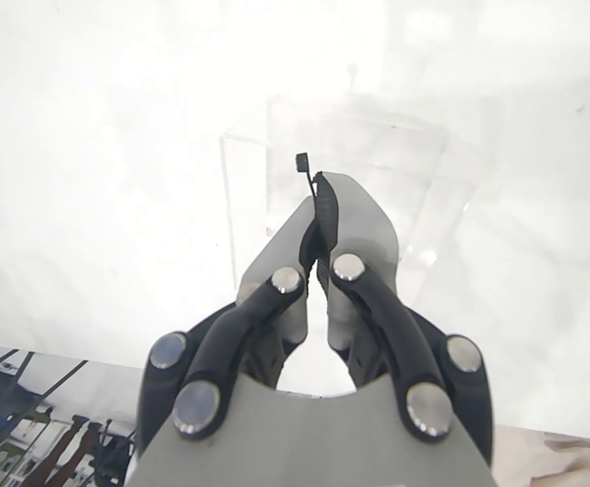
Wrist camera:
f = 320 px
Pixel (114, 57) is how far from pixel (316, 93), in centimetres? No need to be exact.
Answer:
I get 10 centimetres.
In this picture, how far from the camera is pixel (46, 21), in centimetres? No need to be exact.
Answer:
About 14 centimetres from the camera.
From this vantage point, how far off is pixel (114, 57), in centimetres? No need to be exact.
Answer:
The camera is 14 centimetres from pixel (114, 57).
